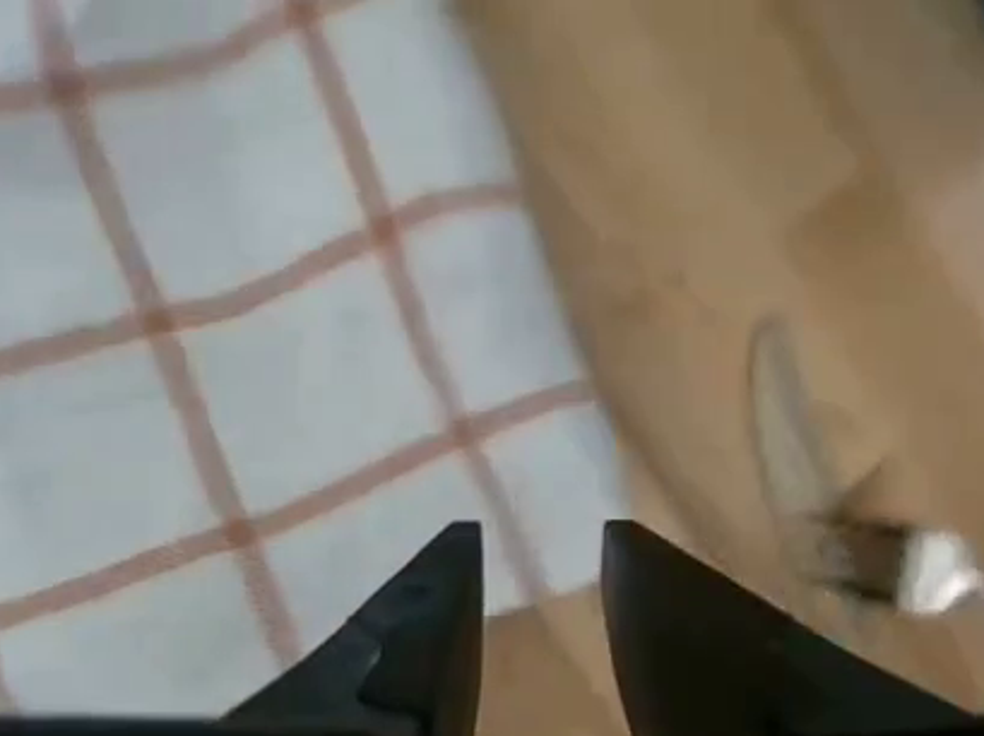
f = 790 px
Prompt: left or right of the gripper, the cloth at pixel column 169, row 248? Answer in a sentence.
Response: To center on the cloth at pixel column 169, row 248, the arm must translate left.

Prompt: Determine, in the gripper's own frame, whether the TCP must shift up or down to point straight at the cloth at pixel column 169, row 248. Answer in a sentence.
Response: To aim directly at the cloth at pixel column 169, row 248, the end effector must shift, in its own frame, up.

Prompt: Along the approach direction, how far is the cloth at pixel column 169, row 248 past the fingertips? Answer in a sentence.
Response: In the pointing direction, the distance still to close between the jaws and the cloth at pixel column 169, row 248 is 0.091 metres.

